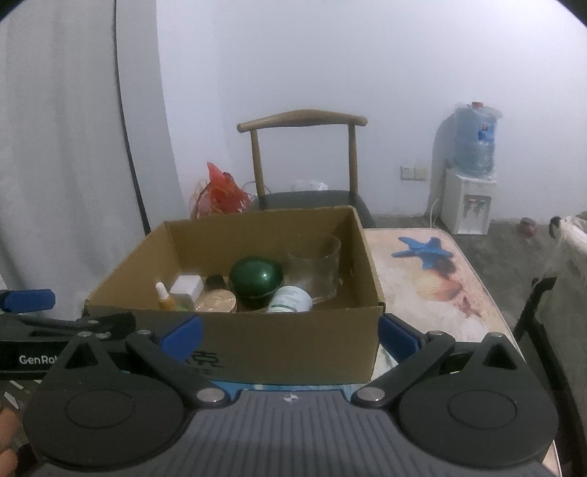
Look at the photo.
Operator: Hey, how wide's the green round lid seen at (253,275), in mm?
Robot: approximately 77mm
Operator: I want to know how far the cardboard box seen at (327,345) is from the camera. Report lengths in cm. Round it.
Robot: approximately 23cm
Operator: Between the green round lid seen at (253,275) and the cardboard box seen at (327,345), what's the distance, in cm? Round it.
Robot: approximately 17cm
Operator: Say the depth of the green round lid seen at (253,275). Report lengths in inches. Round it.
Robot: approximately 15in
